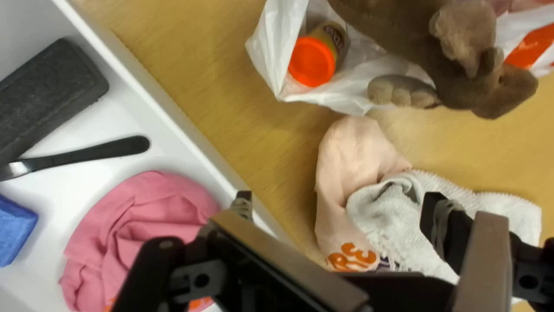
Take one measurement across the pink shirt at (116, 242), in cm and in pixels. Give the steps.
Physical size ≈ 17.8 cm
Opposite edges: (61, 287), (195, 180)
Size in pixels = √((195 − 61)² + (287 − 180)²) = 171 px
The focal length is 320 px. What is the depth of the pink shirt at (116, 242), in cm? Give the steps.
Depth = focal length × physical size ÷ size in pixels = 320 × 17.8 ÷ 171 = 33.3 cm
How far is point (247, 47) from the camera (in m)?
0.303
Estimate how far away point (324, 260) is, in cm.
40.7
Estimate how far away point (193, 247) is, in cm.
11.3
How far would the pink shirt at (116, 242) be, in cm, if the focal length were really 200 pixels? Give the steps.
Depth = focal length × physical size ÷ size in pixels = 200 × 17.8 ÷ 171 = 20.8 cm
